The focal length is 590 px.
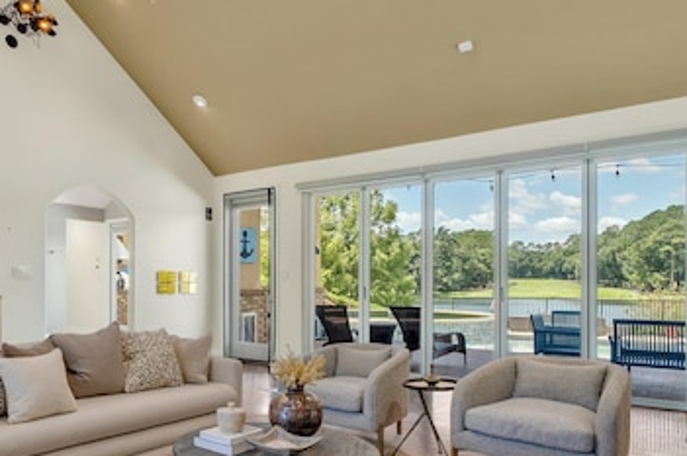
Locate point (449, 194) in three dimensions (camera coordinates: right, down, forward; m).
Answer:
(1.17, -0.35, 7.14)

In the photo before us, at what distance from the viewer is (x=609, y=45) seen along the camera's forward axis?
5.58 meters

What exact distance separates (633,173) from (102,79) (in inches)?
236

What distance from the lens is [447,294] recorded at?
277 inches

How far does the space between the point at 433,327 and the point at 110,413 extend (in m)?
4.55

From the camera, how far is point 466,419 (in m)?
3.56

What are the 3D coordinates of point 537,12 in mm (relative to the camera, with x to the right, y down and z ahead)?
(1557, -1761, 5420)

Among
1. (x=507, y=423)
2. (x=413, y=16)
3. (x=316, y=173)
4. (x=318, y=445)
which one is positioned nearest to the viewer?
(x=318, y=445)

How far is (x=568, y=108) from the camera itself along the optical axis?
6317 mm

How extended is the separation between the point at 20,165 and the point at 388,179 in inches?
169

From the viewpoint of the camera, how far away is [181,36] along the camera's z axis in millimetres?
6712

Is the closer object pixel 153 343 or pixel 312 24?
pixel 153 343

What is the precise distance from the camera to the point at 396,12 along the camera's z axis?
18.9ft

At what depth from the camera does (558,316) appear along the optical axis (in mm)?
6393

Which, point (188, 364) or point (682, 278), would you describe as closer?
point (188, 364)

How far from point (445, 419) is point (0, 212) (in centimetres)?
499

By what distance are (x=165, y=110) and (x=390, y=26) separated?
3.54 m

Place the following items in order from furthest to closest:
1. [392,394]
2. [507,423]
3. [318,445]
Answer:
[392,394] → [507,423] → [318,445]

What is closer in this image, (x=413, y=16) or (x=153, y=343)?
(x=153, y=343)

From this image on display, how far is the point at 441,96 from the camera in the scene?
21.5 feet

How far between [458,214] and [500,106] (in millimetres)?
1248

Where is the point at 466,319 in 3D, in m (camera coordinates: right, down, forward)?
(1.35, 1.07, 6.90)

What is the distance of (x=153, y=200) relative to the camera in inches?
307
